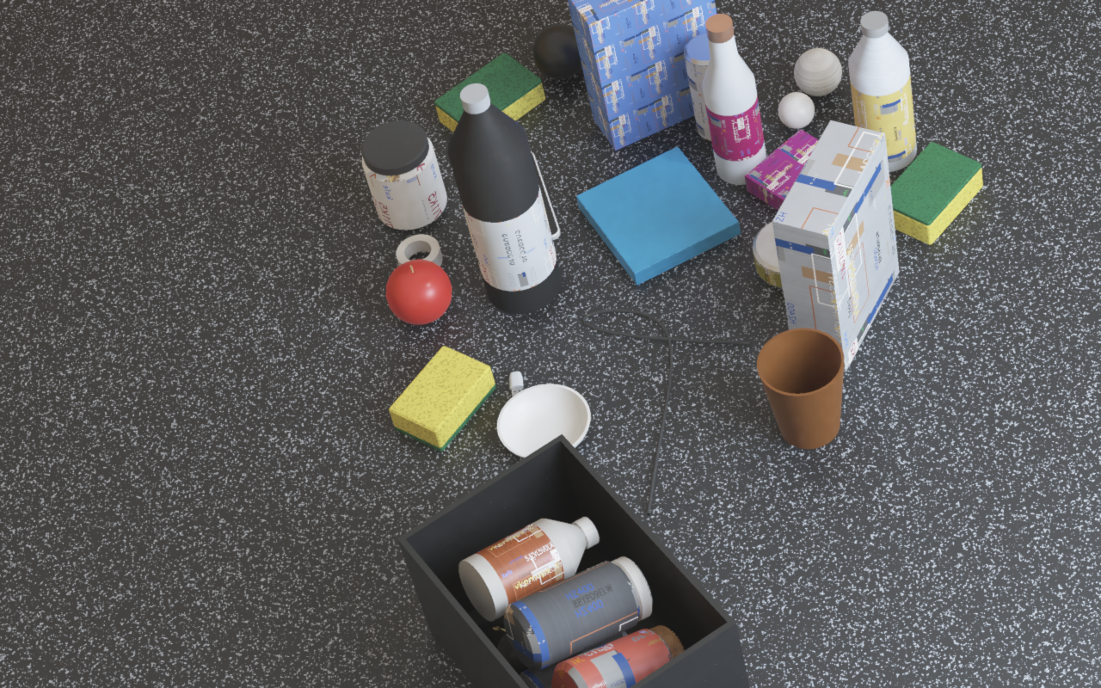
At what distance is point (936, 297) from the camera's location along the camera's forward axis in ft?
9.836

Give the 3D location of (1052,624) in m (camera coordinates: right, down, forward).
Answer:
(0.501, 0.280, 2.701)

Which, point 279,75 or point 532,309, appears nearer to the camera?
point 532,309

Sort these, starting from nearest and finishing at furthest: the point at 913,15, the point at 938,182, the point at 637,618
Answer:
the point at 637,618, the point at 938,182, the point at 913,15

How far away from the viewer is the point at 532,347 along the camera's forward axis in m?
3.049

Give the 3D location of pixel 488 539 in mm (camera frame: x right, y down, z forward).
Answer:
(-63, 200, 2768)

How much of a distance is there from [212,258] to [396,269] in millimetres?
272

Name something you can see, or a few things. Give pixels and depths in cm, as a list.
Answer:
- jar (577, 612): 262.5 cm

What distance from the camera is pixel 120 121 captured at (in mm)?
3402

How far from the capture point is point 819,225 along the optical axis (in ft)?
9.158

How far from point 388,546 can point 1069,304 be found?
0.788 meters

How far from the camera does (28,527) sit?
3.002 m

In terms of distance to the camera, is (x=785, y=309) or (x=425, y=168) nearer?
(x=785, y=309)

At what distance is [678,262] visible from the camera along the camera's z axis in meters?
3.089

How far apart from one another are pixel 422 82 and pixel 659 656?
1.003 metres

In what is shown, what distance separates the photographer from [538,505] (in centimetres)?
278.1

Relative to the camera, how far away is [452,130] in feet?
10.781

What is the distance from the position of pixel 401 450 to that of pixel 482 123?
14.84 inches
